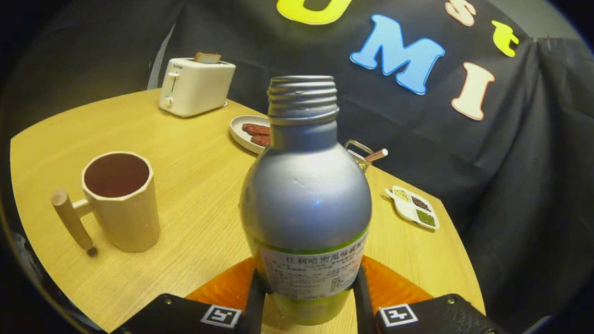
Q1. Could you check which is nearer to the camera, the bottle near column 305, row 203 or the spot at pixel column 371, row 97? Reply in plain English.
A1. That's the bottle near column 305, row 203.

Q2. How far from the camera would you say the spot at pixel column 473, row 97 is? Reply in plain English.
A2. Estimated at 54.1 centimeters.

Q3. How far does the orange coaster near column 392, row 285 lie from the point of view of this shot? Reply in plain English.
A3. Maybe 8.9 centimeters.

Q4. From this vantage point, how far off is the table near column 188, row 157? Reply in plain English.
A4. The depth is 36.6 centimeters.

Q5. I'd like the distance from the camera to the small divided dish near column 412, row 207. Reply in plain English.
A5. About 45.0 centimeters.

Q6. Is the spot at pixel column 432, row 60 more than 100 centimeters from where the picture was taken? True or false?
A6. False

